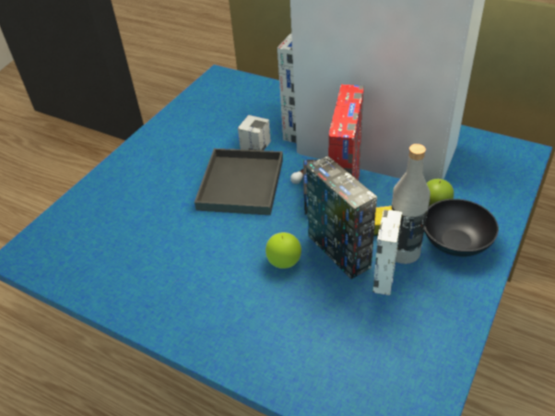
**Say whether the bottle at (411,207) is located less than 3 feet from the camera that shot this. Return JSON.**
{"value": false}

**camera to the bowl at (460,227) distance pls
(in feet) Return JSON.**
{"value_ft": 5}

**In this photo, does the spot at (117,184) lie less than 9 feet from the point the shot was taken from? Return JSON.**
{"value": true}

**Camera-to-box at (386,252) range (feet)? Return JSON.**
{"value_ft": 4}

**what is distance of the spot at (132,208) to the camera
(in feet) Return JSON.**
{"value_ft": 5}

